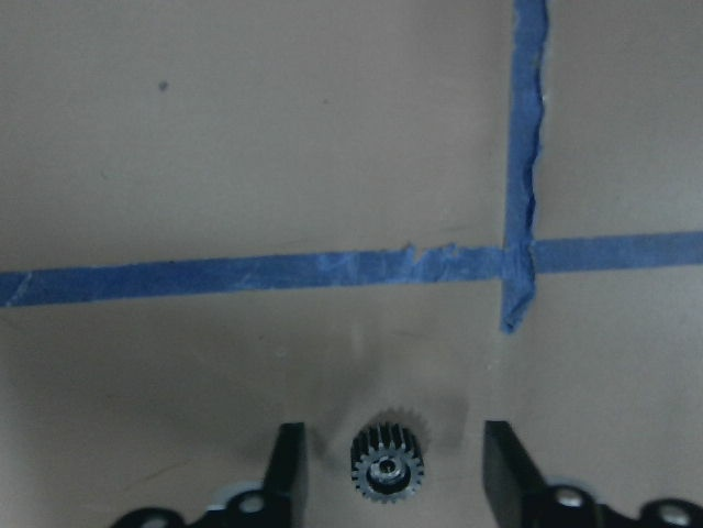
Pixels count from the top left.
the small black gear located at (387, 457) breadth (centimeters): 2
